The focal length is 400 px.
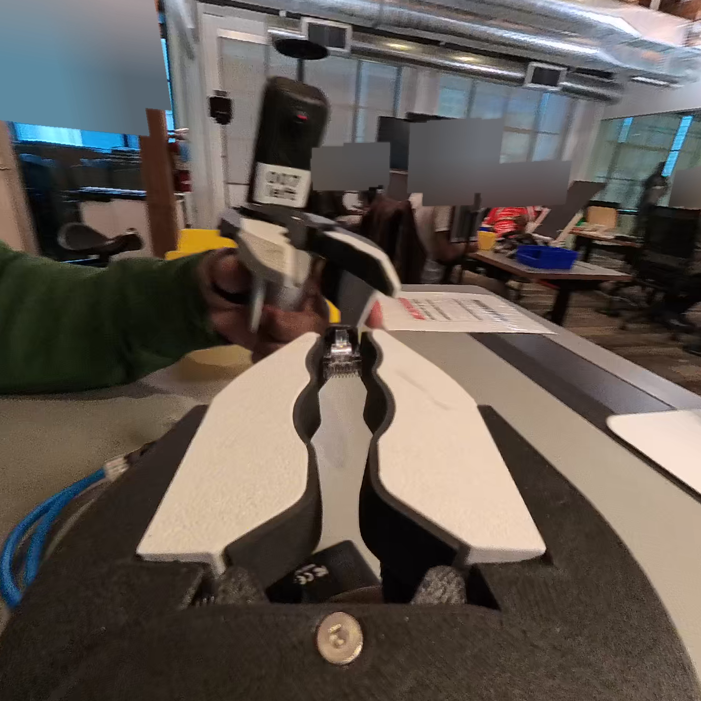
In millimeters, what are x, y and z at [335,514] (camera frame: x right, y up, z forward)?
(-10, -112, 263)

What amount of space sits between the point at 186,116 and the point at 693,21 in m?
6.188

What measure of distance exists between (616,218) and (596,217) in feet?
0.675

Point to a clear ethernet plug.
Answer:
(339,359)

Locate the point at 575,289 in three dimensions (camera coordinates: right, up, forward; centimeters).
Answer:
(138.5, 36.5, 246.9)

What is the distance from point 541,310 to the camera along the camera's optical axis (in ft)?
13.061

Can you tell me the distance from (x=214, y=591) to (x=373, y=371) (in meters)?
0.062

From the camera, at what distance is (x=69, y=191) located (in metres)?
4.020

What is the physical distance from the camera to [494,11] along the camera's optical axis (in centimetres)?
448.8

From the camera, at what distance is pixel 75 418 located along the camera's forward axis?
0.336 m

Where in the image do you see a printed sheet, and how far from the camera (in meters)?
(464,313), 0.704 meters

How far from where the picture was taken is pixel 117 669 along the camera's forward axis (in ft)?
0.150

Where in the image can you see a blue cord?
(28, 541)

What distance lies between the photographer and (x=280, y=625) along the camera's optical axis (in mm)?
50

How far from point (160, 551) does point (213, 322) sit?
0.265 metres

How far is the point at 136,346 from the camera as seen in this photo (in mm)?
337

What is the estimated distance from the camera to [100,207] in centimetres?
345.1
